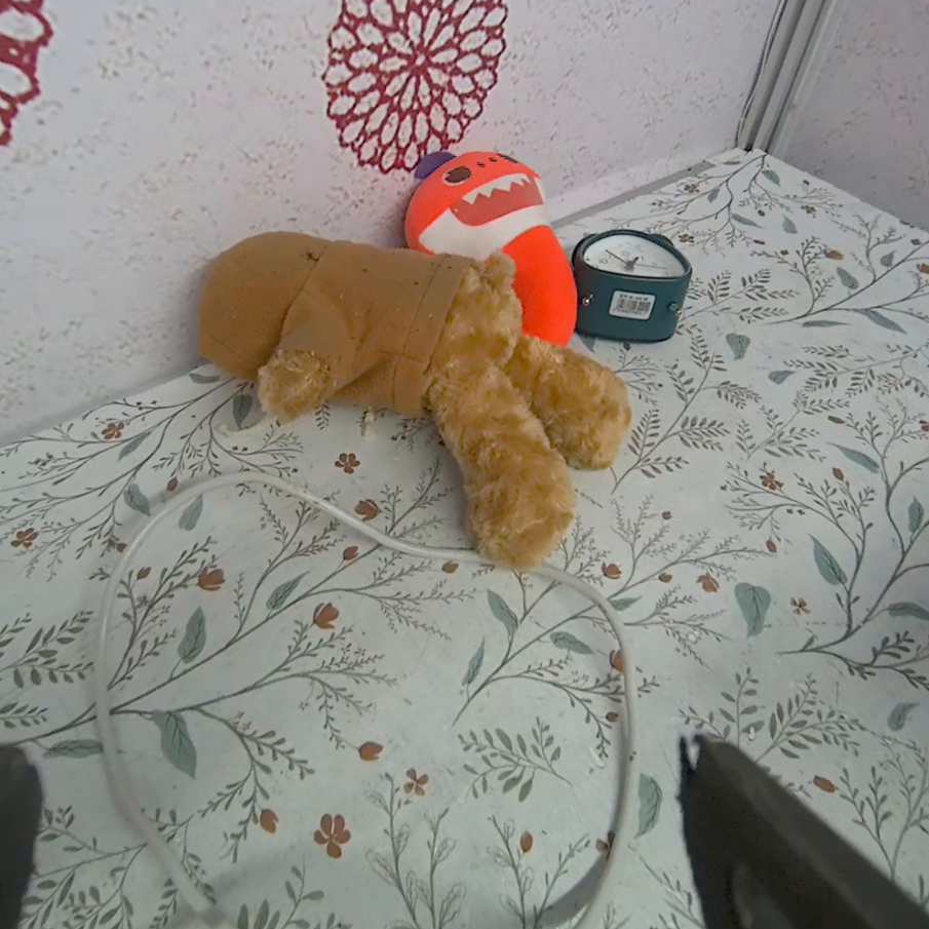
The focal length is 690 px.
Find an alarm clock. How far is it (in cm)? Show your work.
Pixel: (628, 268)
Edge pixels: (576, 285), (688, 285)
Span in pixels = 688 - 576 = 112 px
Real span ≈ 8.1 cm
Depth = focal length * real span / span in pixels = 690 * 8.1 / 112 = 49.9 cm
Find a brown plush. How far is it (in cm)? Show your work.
Pixel: (355, 323)
Edge pixels: (246, 240), (589, 469)
Span in pixels = sqrt((589 - 246)^2 + (469 - 240)^2) = 412 px
Real span ≈ 27.6 cm
Depth = focal length * real span / span in pixels = 690 * 27.6 / 412 = 46.2 cm
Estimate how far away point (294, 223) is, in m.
0.551
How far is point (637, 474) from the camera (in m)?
0.462
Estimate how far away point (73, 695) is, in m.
0.373
